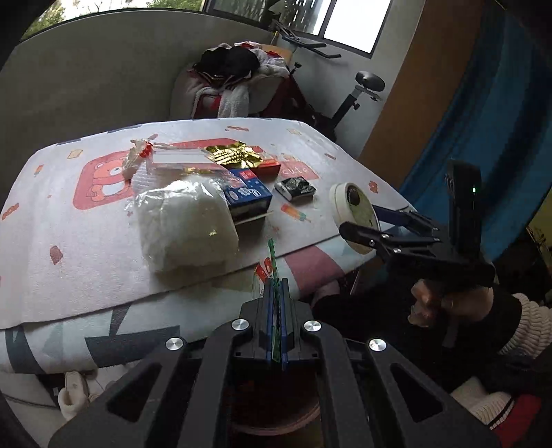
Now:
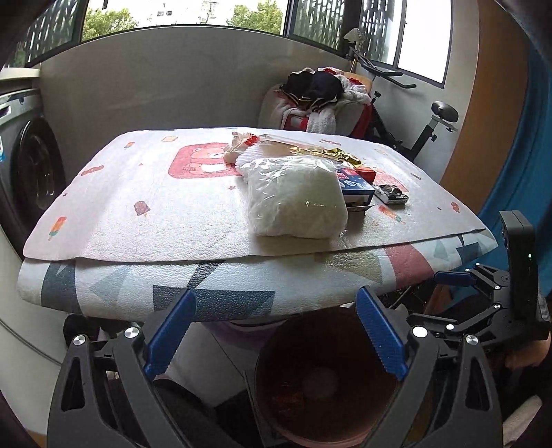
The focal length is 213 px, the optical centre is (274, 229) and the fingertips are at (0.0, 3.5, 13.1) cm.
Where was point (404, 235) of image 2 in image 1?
[309, 237]
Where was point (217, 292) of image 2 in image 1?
[133, 334]
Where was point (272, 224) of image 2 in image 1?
[162, 264]
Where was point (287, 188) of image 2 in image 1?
[170, 226]
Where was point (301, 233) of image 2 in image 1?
[196, 263]
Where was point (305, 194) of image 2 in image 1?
[188, 230]
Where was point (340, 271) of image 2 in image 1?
[237, 293]
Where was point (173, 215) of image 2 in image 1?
[82, 258]
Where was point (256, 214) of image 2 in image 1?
[147, 255]
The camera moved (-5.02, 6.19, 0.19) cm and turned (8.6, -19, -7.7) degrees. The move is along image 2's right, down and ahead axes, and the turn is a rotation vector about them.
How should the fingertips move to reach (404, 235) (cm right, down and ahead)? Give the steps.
Same point in image 1: (309, 237)
Lens distortion: noticeable, but triangulation still works here
Without the rotation = (309, 237) rotated by (-8.6, 19, 7.7) degrees = (386, 283)
Parallax in y = 283 - 235 = 48 px
Pixels from centre = 283 - 229 = 54 px
Depth = (focal length * move down - pixels from centre * move ahead) / parallax = (213 * 6.19 - 54 * 0.19) / 48 = (1318.47 - 10.26) / 48 = 1308.21 / 48 = 27.3 cm
Right of the camera ≈ 19.4 cm
Down from the camera ≈ 1.0 cm
Offset = (right, down, depth) - fingertips = (19.4, 1.0, 27.3) - (0.0, 3.5, 13.1) = (19.4, -2.5, 14.2) cm
Between the fingers? no
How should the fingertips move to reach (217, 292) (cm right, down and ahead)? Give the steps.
Same point in image 1: (133, 334)
Lens distortion: too large to triangulate
Depth ≈ 18.8 cm
Right of the camera ≈ -5.4 cm
Down from the camera ≈ 5.9 cm
Offset = (right, down, depth) - fingertips = (-5.4, 5.9, 18.8) - (0.0, 3.5, 13.1) = (-5.4, 2.4, 5.7) cm
Between the fingers? no
